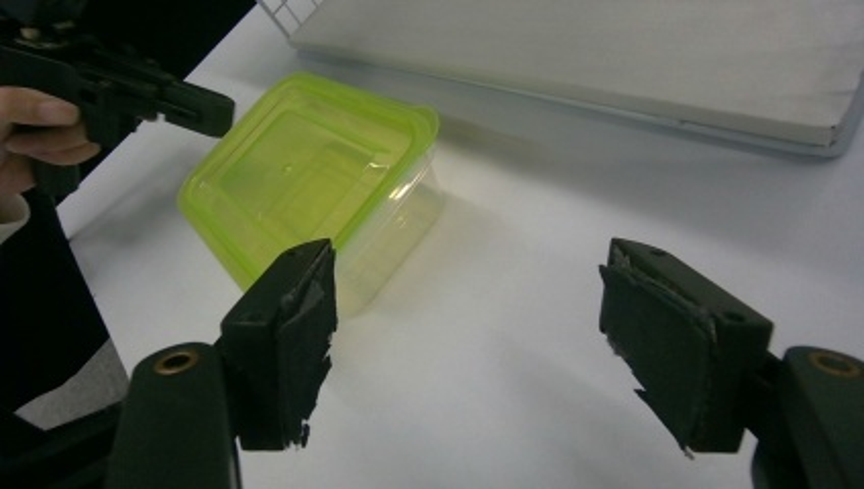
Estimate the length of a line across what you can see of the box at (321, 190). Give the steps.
Real size ≈ 11.2 cm
Endpoints: (239, 283), (401, 103)
Size in the image = √((401 - 239)² + (283 - 103)²) = 242 px
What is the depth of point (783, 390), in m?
0.06
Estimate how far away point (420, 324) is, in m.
0.20
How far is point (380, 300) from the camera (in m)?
0.22
